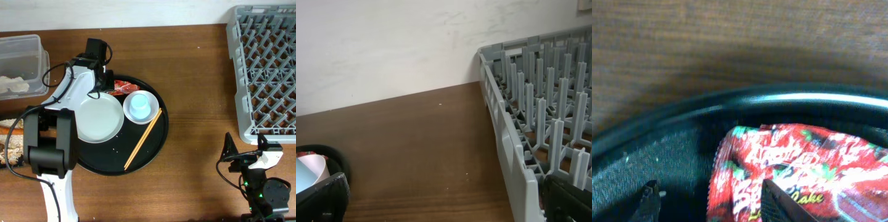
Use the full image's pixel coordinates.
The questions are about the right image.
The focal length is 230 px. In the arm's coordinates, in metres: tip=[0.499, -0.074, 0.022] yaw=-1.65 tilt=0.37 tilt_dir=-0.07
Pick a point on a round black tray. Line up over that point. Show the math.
Round black tray: at (597, 173)
Going straight down, the gripper lands at: (709, 180)
Offset right in the image ≈ -0.056 m
Offset up in the image ≈ 0.000 m
Image right, in the arm's axes = (cos(yaw), sin(yaw)) = (cos(-1.65), sin(-1.65)) = (-0.079, -0.997)
Image up, in the arm's axes = (-sin(yaw), cos(yaw)) = (0.997, -0.079)
Move = offset right × image right + offset up × image up = -0.056 × (-0.079, -0.997) + 0.000 × (0.997, -0.079) = (0.004, 0.056) m
Target = tip + move = (0.499, -0.074) + (0.004, 0.056) = (0.503, -0.018) m
Distance to move = √(0.004² + 0.056²) = 0.056 m
Lined up before moving (within 0.02 m)? 0.056 ≥ 0.02, so no
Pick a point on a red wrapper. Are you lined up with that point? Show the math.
Red wrapper: at (826, 181)
Going straight down, the gripper lands at: (709, 180)
Offset right in the image ≈ 0.054 m
Offset up in the image ≈ 0.000 m
Image right, in the arm's axes = (cos(yaw), sin(yaw)) = (cos(-1.65), sin(-1.65)) = (-0.079, -0.997)
Image up, in the arm's axes = (-sin(yaw), cos(yaw)) = (0.997, -0.079)
Move = offset right × image right + offset up × image up = 0.054 × (-0.079, -0.997) + 0.000 × (0.997, -0.079) = (-0.004, -0.054) m
Target = tip + move = (0.499, -0.074) + (-0.004, -0.054) = (0.495, -0.128) m
Distance to move = √((-0.004)² + (-0.054)²) = 0.054 m
Lined up (within 0.02 m)? 0.054 ≥ 0.02, so no
